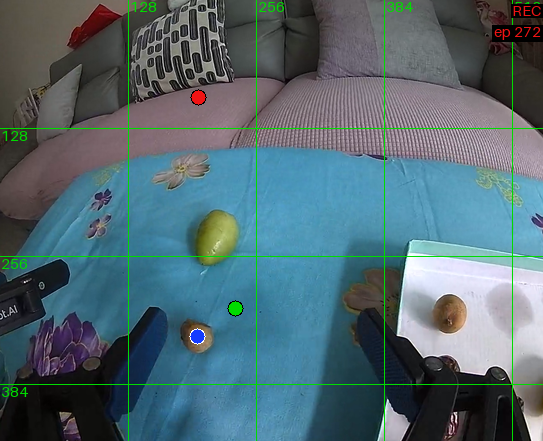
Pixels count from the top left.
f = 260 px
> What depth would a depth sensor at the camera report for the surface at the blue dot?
Maybe 15 centimetres.
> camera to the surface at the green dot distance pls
Roughly 18 centimetres.
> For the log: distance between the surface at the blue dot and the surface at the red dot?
Straight line: 64 centimetres.
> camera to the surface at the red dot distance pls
About 62 centimetres from the camera.
